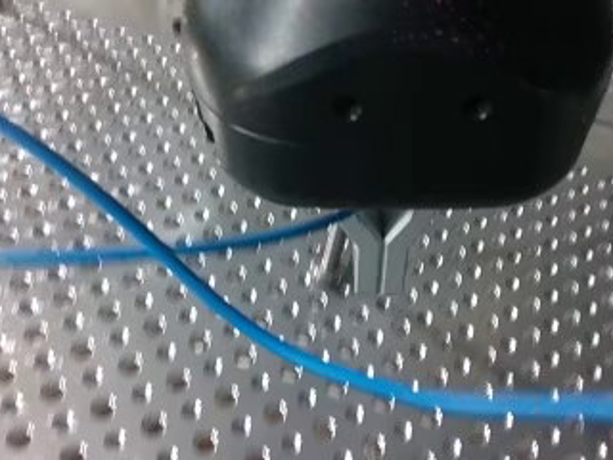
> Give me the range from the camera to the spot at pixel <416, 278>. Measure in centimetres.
Somewhere near 29 centimetres.
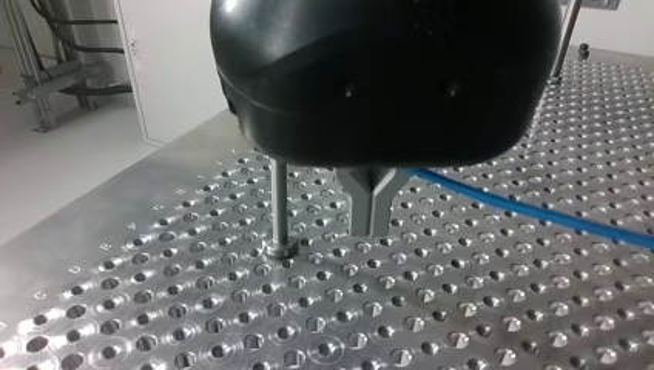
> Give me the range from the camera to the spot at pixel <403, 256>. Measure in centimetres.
Somewhere near 25 centimetres.
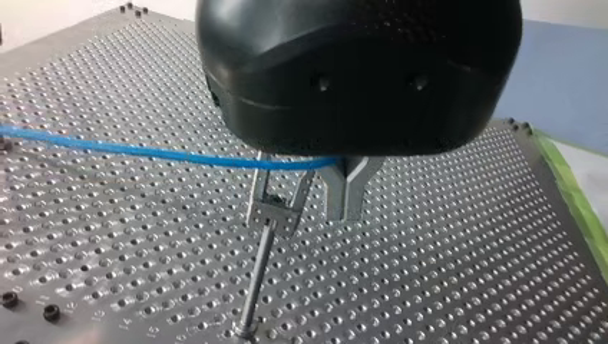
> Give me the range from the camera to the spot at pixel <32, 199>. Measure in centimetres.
Somewhere near 38 centimetres.
